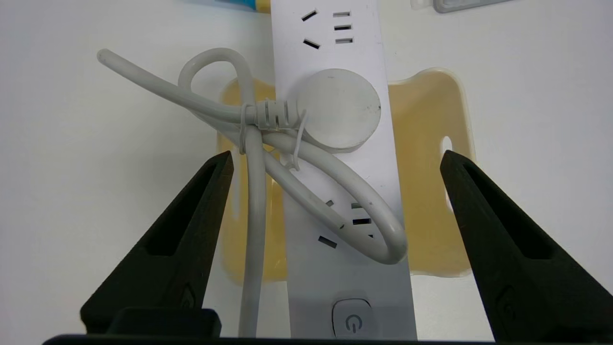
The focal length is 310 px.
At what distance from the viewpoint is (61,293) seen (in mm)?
263

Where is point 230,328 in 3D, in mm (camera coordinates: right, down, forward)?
(-64, 126, 252)

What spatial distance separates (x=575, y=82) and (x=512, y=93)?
60mm

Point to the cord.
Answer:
(268, 158)

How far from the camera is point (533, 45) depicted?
289mm

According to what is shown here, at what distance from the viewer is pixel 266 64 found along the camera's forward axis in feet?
0.937

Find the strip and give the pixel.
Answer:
[373, 167]

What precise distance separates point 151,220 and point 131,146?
70mm

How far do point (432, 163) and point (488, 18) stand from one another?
154 millimetres

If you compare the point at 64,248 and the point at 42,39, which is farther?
the point at 42,39

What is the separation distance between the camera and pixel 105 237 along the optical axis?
269 millimetres

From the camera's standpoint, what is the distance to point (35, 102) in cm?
28.8

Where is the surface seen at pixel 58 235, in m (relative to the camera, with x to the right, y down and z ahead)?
(-0.221, 0.054, 0.271)

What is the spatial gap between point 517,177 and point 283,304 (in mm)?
231

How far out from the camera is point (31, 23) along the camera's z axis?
0.980 feet

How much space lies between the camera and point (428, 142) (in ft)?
0.904

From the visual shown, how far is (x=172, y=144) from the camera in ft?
0.914

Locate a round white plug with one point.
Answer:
(339, 109)
